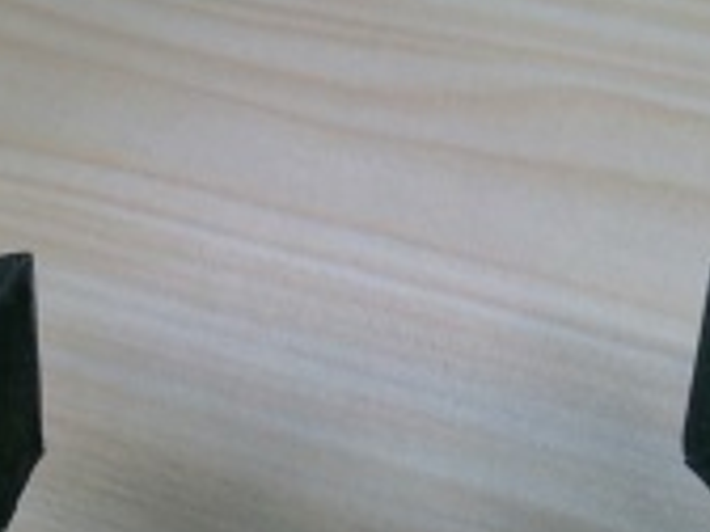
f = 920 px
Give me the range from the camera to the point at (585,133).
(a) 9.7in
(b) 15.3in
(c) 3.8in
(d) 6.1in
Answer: d
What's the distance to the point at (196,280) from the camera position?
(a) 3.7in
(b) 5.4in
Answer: b
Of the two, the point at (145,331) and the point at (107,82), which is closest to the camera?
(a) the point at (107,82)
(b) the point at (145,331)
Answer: b
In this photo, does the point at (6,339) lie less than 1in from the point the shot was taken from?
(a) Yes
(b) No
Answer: b
